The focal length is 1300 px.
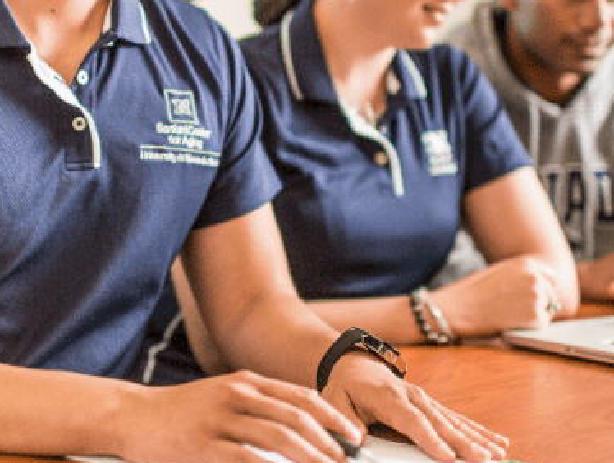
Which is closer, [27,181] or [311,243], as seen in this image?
[27,181]

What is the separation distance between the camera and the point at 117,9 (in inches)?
54.4

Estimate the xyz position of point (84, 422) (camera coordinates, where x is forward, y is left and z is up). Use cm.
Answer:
(97, 17, -14)

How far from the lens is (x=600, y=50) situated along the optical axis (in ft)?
7.77

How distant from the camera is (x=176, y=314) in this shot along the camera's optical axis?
170cm

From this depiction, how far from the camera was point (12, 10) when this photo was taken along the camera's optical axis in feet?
4.32

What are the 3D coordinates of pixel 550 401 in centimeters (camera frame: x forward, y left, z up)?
(126, -23, -16)

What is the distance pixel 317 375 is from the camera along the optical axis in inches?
48.2

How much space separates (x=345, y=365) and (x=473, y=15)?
1.51m

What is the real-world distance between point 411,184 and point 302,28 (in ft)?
0.91

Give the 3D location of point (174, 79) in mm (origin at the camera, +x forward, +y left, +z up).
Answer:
(1409, 145, 166)

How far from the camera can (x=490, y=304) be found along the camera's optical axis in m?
1.59

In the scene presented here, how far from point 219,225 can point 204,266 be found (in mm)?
54

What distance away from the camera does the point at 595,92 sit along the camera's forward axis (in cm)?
240

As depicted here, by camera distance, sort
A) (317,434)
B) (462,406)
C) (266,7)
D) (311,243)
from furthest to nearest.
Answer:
1. (266,7)
2. (311,243)
3. (462,406)
4. (317,434)

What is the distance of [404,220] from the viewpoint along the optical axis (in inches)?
72.2

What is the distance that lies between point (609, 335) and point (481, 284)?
6.4 inches

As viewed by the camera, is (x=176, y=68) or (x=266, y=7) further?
(x=266, y=7)

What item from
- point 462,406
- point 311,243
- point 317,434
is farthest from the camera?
point 311,243

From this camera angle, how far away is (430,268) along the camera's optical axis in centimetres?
193

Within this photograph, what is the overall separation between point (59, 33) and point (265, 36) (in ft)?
1.91

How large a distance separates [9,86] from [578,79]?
1.43 meters

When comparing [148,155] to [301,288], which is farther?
[301,288]
